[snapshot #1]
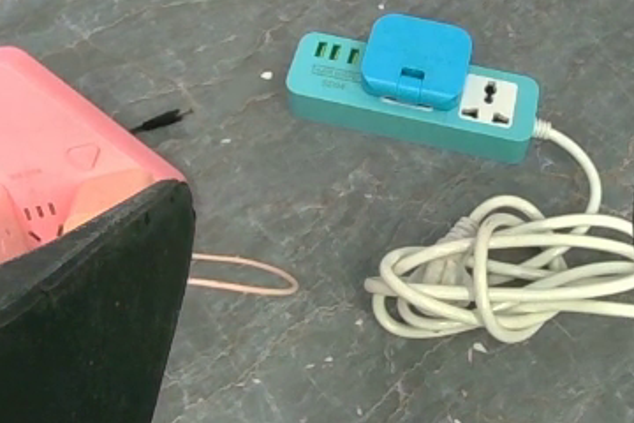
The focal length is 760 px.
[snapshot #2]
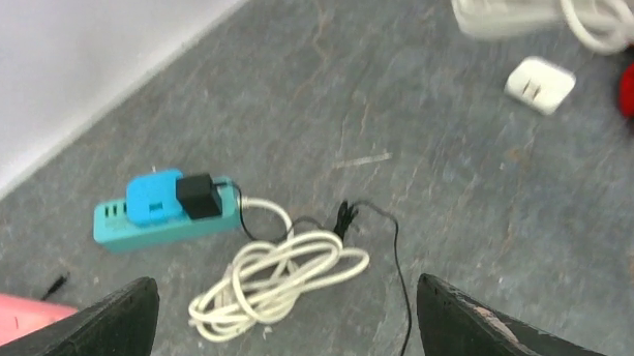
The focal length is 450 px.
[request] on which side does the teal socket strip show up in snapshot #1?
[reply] right
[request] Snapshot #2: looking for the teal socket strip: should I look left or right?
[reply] left
